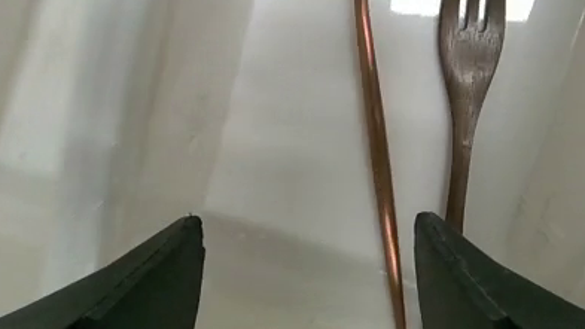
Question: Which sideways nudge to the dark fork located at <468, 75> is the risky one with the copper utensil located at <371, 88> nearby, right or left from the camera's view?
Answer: Left.

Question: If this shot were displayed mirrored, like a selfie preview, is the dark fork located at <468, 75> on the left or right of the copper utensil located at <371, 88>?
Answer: Left.

